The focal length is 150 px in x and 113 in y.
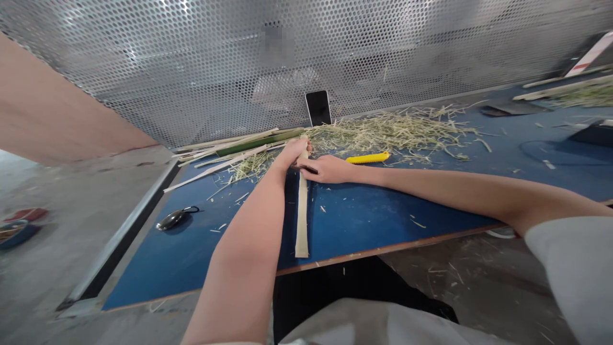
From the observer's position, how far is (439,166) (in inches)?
14.40

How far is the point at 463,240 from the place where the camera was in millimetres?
1019

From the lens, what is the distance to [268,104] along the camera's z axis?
53.6 cm

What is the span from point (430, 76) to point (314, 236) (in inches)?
39.45

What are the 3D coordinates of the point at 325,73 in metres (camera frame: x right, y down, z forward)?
(0.074, -0.443, 0.498)

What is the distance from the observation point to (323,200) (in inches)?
13.09

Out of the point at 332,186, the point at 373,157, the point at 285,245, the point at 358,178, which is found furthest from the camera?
the point at 373,157

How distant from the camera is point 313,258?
0.25 m

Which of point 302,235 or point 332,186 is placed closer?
point 302,235

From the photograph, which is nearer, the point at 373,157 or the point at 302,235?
the point at 302,235

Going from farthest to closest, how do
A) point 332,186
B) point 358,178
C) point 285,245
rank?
point 332,186, point 358,178, point 285,245

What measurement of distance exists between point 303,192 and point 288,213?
0.222ft

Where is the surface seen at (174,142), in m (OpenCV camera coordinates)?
(-0.534, -0.166, 0.617)

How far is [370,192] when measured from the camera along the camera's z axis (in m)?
0.33

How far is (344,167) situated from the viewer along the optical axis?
1.070ft

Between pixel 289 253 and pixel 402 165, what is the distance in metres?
0.37

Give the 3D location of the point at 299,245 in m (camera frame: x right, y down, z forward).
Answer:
(-0.006, 0.168, 0.257)

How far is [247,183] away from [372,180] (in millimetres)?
321

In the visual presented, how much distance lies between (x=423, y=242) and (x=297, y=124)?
1.951 feet

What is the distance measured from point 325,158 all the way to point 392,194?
0.18m

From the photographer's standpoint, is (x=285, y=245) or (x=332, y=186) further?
(x=332, y=186)

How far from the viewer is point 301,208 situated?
0.31 meters

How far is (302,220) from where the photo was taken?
0.29 m
